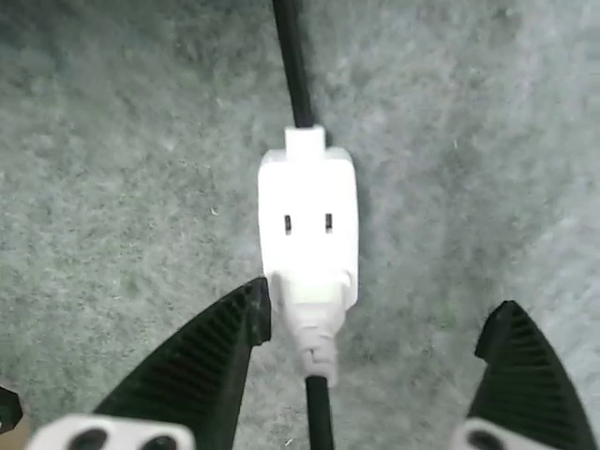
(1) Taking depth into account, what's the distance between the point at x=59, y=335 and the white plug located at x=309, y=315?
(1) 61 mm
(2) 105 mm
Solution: (2) 105 mm
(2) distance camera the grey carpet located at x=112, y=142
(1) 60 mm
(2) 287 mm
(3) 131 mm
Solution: (3) 131 mm
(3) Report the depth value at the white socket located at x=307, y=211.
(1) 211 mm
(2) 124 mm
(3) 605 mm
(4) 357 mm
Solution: (2) 124 mm
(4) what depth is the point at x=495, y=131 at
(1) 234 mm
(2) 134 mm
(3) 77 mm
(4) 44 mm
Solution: (2) 134 mm
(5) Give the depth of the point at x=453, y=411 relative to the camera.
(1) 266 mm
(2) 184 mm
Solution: (2) 184 mm
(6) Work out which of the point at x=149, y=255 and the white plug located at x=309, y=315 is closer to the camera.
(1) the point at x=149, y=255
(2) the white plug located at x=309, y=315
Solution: (2) the white plug located at x=309, y=315
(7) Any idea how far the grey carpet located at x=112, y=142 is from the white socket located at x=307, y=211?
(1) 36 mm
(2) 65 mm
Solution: (2) 65 mm
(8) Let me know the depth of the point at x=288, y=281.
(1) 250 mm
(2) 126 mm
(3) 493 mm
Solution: (2) 126 mm
